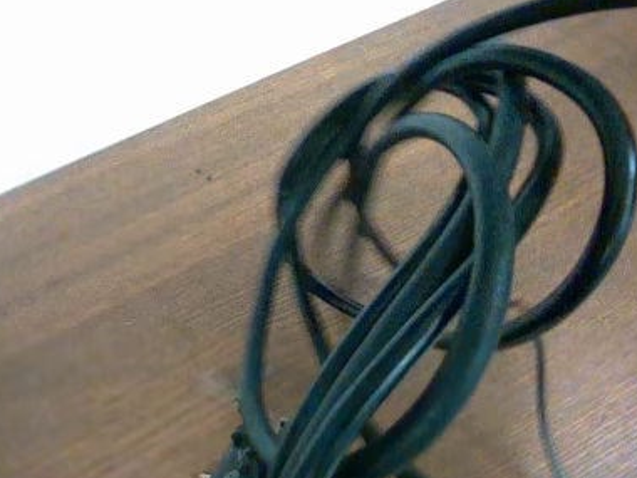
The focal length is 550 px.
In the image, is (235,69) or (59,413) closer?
(59,413)

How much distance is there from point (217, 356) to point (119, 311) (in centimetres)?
7.5

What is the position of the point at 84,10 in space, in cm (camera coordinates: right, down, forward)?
(-15.6, -15.2, 35.7)

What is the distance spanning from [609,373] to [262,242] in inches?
8.61

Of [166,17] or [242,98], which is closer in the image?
[166,17]

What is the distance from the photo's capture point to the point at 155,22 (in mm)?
389

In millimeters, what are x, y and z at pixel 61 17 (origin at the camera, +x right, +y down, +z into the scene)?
(-170, -146, 351)

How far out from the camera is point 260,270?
13.93 inches

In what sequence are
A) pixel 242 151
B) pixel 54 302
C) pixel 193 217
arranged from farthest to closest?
pixel 242 151
pixel 193 217
pixel 54 302

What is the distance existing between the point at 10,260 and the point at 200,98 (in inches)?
7.68

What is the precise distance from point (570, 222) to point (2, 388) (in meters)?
0.372

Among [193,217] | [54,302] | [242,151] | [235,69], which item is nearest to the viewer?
[54,302]

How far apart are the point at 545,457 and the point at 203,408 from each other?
0.596ft

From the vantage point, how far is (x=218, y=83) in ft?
1.483

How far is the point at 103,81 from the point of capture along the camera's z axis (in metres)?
0.396

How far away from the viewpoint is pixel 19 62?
356 millimetres

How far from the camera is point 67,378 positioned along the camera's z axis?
31.6 centimetres

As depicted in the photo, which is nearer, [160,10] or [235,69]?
[160,10]

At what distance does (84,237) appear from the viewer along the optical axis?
0.380m

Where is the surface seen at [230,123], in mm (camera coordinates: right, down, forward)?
(-72, -93, 441)

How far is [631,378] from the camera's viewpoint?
11.81 inches

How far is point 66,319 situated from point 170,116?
0.191 metres

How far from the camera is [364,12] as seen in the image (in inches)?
19.05
